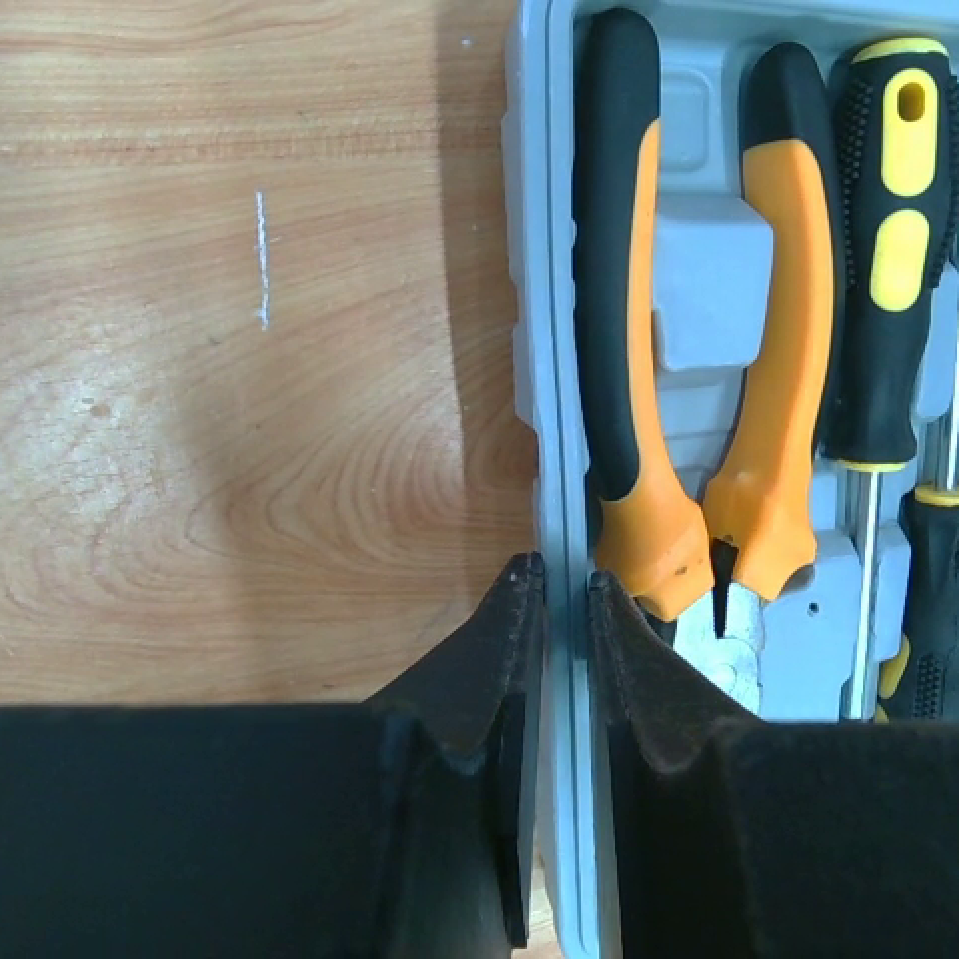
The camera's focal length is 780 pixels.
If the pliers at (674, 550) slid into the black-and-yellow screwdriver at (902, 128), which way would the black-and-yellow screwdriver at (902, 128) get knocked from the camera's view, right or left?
right
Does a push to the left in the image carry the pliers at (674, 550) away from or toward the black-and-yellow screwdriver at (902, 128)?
away from
